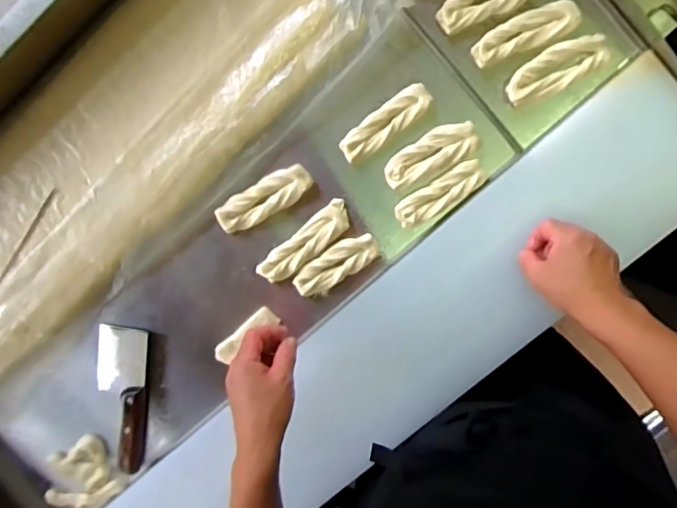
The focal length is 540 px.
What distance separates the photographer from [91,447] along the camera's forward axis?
74.7 cm

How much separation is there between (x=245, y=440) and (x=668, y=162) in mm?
612

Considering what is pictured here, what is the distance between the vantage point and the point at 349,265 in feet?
2.202

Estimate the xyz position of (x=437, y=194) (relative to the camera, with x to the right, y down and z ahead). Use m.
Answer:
(0.119, -0.071, 0.648)

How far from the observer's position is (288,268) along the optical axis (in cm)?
68.2

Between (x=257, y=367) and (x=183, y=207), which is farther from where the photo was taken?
(x=183, y=207)

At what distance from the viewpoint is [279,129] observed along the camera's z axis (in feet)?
2.157

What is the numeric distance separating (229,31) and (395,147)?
0.241 meters

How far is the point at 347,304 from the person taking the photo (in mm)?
674

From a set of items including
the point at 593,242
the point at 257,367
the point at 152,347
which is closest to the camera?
the point at 257,367

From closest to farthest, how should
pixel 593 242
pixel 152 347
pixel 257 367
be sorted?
1. pixel 257 367
2. pixel 593 242
3. pixel 152 347

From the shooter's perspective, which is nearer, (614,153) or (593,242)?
(593,242)

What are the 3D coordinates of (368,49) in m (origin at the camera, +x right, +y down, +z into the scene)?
(0.035, -0.241, 0.637)

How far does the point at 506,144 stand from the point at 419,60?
14.7 cm

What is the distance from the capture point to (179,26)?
2.165 feet

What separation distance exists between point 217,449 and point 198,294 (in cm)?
21.0

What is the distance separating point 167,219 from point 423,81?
0.355 metres

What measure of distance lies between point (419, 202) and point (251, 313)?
0.259 metres

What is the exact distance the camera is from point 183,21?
2.161 ft

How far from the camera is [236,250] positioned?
69.6 centimetres

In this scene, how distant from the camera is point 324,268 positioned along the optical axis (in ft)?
2.224

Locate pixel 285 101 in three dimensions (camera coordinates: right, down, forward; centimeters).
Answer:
(-6.4, -18.4, 64.9)

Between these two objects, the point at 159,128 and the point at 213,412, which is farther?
the point at 213,412
